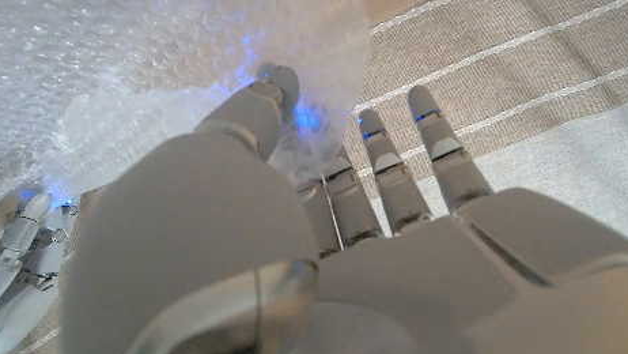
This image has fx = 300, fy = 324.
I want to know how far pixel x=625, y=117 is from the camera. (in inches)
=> roughly 20 in
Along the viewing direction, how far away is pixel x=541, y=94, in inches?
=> roughly 20 in
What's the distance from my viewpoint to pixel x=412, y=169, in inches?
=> roughly 22 in
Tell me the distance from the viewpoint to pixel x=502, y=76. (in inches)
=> roughly 20 in
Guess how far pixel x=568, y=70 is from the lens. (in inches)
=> roughly 20 in
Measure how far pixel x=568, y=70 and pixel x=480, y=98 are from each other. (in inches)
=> roughly 6 in
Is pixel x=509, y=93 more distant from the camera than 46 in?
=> no
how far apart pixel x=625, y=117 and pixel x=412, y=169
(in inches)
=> roughly 16 in
